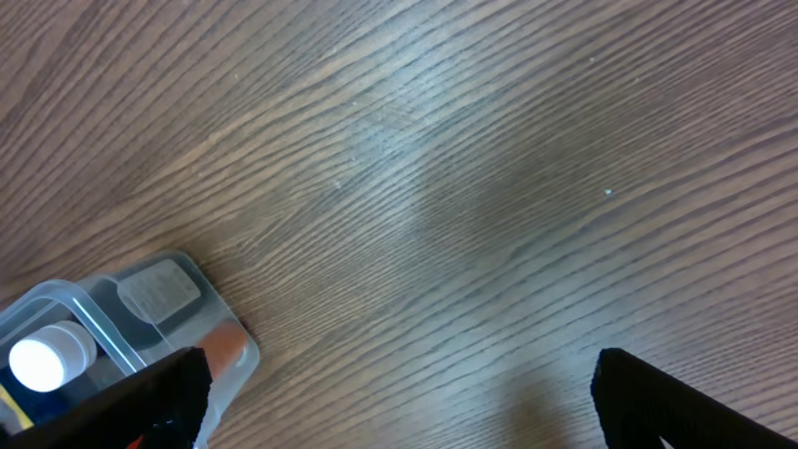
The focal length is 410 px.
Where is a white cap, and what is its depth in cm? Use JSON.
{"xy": [54, 354], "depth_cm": 19.9}
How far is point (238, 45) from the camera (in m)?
0.260
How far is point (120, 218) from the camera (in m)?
0.308
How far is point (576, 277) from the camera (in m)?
0.263
